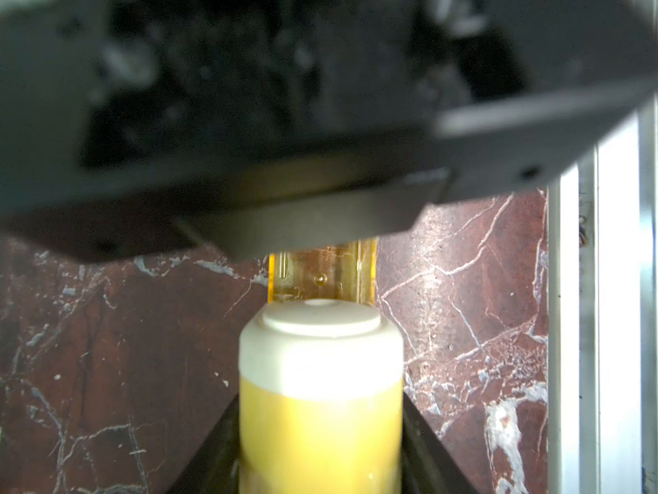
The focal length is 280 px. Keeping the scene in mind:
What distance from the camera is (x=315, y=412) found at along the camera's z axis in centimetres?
6.0

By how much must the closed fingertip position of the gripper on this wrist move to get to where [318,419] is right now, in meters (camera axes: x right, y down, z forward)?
(0.001, -0.015, -0.035)

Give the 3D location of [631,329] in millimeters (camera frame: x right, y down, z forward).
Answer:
(154, 39, 147)

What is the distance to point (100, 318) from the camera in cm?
14.7

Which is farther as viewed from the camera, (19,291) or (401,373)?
(19,291)

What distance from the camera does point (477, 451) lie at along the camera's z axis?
0.483ft

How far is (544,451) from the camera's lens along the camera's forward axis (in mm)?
147

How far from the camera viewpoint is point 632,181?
0.15m

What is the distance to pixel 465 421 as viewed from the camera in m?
0.15

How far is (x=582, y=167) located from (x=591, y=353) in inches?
3.57

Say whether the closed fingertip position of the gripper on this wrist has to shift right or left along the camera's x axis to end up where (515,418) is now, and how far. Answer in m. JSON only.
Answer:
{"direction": "right", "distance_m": 0.100}

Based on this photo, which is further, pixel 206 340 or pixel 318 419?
pixel 206 340

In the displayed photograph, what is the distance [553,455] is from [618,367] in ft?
0.18

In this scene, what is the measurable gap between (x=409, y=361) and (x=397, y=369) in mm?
86

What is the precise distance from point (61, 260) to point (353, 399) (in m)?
0.18

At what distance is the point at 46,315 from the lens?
14.7cm

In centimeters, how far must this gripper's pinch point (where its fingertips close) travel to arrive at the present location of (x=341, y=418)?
3.8

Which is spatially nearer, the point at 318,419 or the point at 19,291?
the point at 318,419

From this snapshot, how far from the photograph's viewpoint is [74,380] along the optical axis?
146 mm

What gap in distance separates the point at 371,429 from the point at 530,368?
0.13 meters

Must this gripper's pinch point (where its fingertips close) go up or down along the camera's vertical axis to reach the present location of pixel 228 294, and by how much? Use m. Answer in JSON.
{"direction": "up", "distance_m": 0.026}

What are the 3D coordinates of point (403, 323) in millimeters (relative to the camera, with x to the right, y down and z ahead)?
(39, 38, 148)

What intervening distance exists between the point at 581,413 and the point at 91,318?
26.3cm

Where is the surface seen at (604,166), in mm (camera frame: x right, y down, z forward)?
(143, -39, 149)

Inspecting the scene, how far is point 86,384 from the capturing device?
14.6cm
